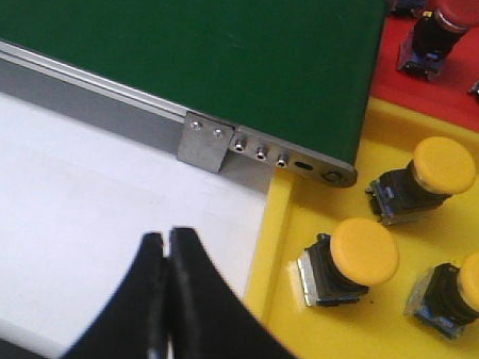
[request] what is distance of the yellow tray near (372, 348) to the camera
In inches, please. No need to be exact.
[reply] 13 inches.
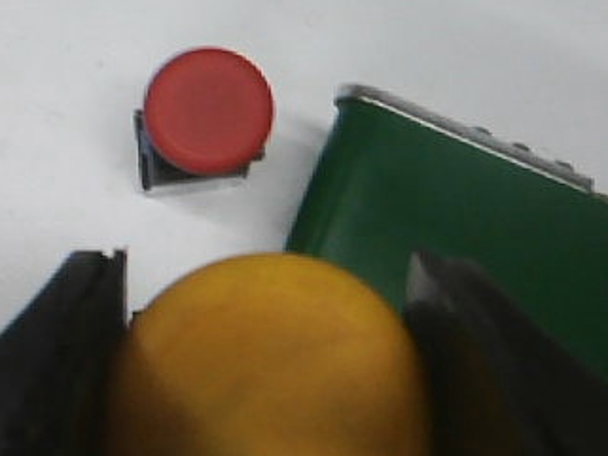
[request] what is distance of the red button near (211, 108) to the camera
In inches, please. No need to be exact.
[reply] 11 inches.
